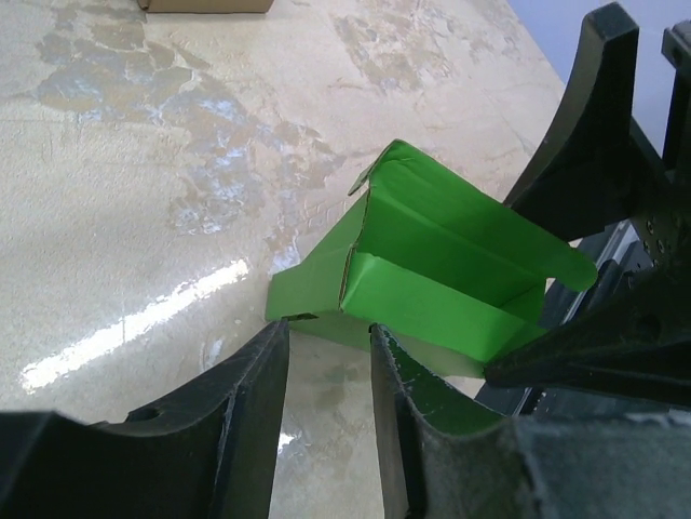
[request] Depth reading at pixel [77, 320]? I need it in centimeters. Round it. Just the number.
[reply] 17
[request] Under 10 cm from the camera, pixel [571, 143]?
[reply] no
[request] Which is farther away in this picture, pixel [193, 45] or pixel [114, 252]?
[reply] pixel [193, 45]
